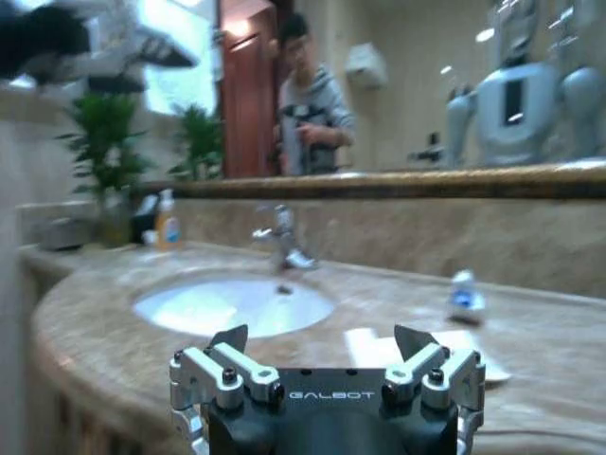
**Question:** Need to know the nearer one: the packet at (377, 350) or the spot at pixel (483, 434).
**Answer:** spot at pixel (483, 434)

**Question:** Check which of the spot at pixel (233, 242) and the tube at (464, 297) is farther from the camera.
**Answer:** spot at pixel (233, 242)

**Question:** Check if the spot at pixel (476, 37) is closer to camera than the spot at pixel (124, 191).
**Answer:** no

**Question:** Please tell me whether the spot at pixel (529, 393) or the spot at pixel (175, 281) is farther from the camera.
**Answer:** spot at pixel (175, 281)

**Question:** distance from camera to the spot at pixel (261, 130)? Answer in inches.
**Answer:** 100

